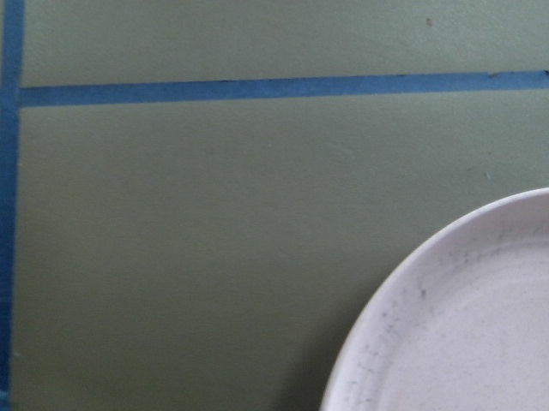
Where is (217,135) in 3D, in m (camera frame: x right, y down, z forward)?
(-0.028, -0.035, 0.192)

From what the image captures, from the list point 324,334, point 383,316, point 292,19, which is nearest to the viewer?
point 383,316

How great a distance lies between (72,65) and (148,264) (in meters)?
0.104

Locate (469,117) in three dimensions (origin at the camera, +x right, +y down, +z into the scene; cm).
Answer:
(9.8, -4.5, 20.1)

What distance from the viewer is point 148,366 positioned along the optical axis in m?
0.176

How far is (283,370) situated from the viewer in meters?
0.179

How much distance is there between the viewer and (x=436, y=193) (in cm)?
19.4

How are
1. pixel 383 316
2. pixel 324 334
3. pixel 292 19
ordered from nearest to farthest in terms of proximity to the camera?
pixel 383 316 < pixel 324 334 < pixel 292 19

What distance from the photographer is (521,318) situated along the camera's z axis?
0.179m

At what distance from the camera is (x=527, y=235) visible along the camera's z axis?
177 mm

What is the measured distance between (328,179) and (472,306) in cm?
8.6

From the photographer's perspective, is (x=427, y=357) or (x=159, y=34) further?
(x=159, y=34)

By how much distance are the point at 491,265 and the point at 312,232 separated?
80 millimetres

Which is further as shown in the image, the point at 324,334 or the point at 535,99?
the point at 535,99

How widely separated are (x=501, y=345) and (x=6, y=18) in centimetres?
27.9

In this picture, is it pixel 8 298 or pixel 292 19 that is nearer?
pixel 8 298

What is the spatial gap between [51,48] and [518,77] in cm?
23.5

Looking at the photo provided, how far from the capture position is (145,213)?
7.28 inches

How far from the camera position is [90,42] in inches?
7.67

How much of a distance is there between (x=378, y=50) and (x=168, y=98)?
0.355 feet

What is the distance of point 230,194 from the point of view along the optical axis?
188mm

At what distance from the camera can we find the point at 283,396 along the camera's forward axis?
0.177 metres

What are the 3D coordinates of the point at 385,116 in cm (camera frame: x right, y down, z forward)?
(5.5, -4.6, 19.8)
